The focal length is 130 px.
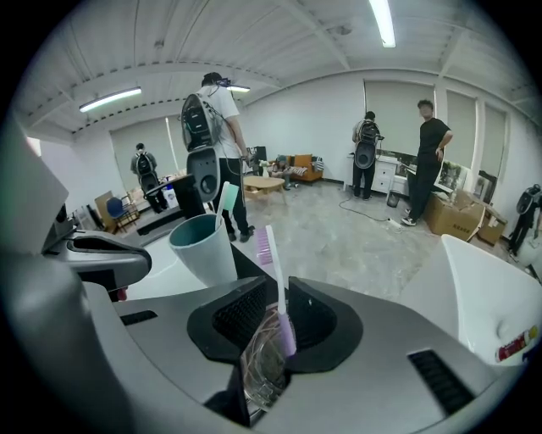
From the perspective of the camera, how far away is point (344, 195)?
7.789 ft

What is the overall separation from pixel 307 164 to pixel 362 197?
1593 millimetres

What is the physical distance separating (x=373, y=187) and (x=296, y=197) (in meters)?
1.541

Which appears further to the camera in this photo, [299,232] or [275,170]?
[275,170]

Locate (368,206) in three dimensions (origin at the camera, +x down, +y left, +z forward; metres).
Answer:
(-0.161, -1.545, 1.909)

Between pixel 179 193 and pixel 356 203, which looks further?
pixel 356 203

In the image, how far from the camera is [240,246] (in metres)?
1.373

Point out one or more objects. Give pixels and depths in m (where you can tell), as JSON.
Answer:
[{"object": "cup", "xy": [203, 250], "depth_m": 0.131}, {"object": "pink toothbrush", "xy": [277, 272]}]

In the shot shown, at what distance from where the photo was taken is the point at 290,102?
9.389 feet

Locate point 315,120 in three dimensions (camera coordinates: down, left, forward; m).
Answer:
(-2.401, -0.944, 2.724)

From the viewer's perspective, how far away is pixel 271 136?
373.6 centimetres

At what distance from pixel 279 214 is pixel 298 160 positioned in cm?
204.6

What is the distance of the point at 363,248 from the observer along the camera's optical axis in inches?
46.25

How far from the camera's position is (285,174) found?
2834 millimetres

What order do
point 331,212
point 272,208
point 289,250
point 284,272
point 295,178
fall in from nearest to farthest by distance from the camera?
1. point 284,272
2. point 289,250
3. point 331,212
4. point 272,208
5. point 295,178

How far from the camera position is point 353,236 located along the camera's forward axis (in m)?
1.366

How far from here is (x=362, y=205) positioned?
1.964m

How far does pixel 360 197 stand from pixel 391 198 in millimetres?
593
